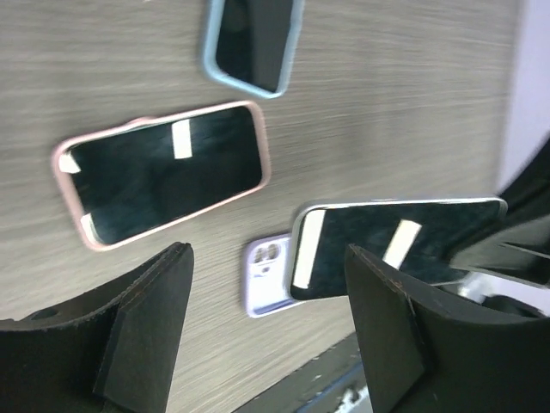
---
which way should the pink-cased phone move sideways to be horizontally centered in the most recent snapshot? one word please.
right

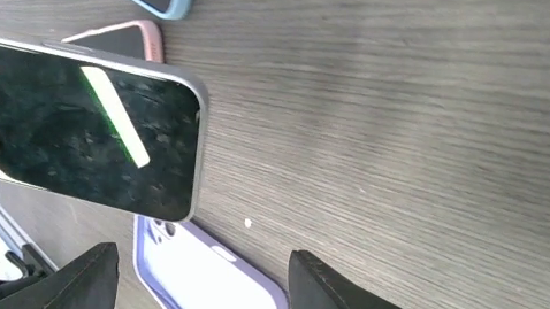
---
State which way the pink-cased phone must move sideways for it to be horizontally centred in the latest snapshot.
right

